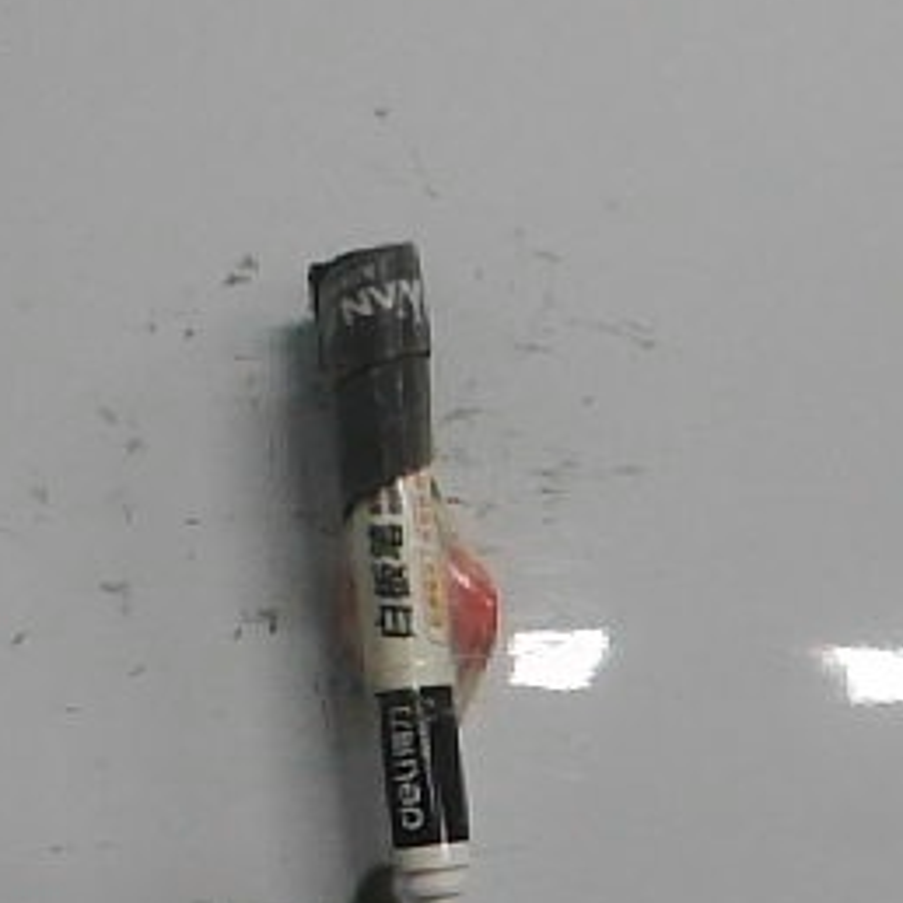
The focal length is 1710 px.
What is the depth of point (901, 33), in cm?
33.5
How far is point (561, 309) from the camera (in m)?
0.333
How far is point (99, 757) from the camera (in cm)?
32.6
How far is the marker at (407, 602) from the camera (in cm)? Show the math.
Physical size ≈ 11.7 cm
Opposite edges: (361, 249), (447, 901)
Size in the image = √((447 - 361)² + (901 - 249)²) = 658 px
Distance = focal length · physical size / size in the image = 1710 · 11.7 / 658 = 30.4 cm
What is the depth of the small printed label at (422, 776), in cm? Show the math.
Physical size ≈ 2.7 cm
Opposite edges: (413, 692), (431, 845)
Size in the image = √((431 - 413)² + (845 - 692)²) = 154 px
Distance = focal length · physical size / size in the image = 1710 · 2.7 / 154 = 30.0 cm
